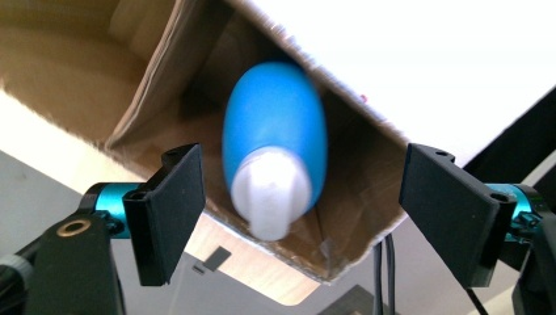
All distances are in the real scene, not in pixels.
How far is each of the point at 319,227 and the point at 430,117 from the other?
17.7 cm

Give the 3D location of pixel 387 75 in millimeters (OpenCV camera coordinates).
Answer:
(109, -82, 284)

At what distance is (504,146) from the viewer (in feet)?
1.109

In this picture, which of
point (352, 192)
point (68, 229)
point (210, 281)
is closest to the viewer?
point (68, 229)

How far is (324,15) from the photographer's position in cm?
26.4

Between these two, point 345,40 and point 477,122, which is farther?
point 477,122

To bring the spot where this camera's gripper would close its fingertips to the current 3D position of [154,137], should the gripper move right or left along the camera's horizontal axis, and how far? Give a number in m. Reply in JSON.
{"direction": "left", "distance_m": 0.088}

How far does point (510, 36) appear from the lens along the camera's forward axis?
27.0 centimetres

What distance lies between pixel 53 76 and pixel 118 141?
5.5 centimetres

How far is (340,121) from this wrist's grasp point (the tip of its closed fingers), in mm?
210

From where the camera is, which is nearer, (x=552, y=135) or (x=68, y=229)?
(x=68, y=229)

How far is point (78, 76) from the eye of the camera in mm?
171

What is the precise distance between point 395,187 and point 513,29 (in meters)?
0.222

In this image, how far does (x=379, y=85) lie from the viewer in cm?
28.8

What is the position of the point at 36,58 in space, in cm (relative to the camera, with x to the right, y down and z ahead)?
(-13.4, -5.5, 15.7)

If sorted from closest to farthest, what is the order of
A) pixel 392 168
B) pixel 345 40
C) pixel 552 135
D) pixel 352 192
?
1. pixel 392 168
2. pixel 352 192
3. pixel 345 40
4. pixel 552 135

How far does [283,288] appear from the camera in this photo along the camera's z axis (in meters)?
0.431

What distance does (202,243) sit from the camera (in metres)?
0.398

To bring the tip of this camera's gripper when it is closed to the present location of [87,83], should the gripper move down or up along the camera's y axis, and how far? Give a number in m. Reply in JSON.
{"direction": "up", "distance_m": 0.047}

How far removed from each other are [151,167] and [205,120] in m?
0.107

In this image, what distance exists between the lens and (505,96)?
29.2 cm

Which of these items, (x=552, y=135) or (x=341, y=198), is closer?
(x=341, y=198)

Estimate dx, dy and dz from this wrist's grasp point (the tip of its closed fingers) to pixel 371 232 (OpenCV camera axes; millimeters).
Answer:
(49, 45, 66)

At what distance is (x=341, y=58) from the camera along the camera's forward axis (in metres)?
0.279

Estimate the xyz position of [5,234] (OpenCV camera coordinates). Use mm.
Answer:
(-1097, 308, 1141)

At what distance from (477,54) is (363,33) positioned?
4.55 inches

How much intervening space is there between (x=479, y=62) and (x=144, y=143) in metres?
0.311
